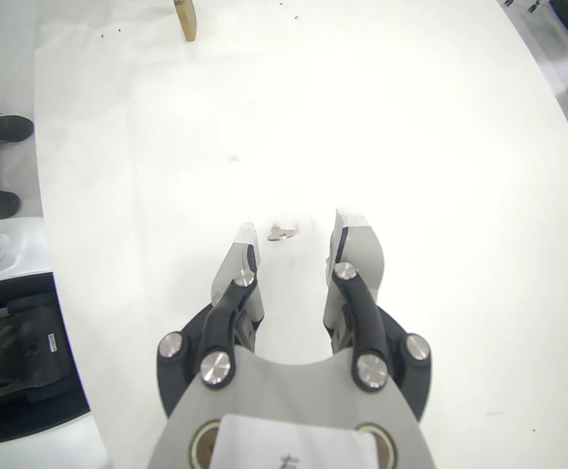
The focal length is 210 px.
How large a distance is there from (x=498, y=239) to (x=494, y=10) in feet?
1.135

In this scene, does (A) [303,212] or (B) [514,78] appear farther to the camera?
(B) [514,78]

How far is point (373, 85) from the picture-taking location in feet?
0.675

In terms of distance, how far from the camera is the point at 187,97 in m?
0.177

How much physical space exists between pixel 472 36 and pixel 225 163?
344 millimetres

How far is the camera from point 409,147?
7.84 inches

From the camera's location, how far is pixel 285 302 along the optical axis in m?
0.160

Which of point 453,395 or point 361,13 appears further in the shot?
point 361,13

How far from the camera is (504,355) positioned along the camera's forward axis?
0.594ft

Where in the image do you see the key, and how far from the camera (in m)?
(282, 233), 0.168 m

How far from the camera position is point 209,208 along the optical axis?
164mm

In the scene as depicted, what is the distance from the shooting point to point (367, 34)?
0.217 metres

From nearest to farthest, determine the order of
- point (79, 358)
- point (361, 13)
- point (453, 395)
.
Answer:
point (79, 358), point (453, 395), point (361, 13)

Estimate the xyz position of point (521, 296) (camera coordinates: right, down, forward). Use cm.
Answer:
(21.8, 6.8, 19.3)

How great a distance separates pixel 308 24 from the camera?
208mm

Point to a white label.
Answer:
[293,443]

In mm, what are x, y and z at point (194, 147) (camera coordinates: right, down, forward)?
(-81, -64, 170)

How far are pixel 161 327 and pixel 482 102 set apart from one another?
1.240 ft

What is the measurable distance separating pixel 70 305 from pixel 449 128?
365 millimetres
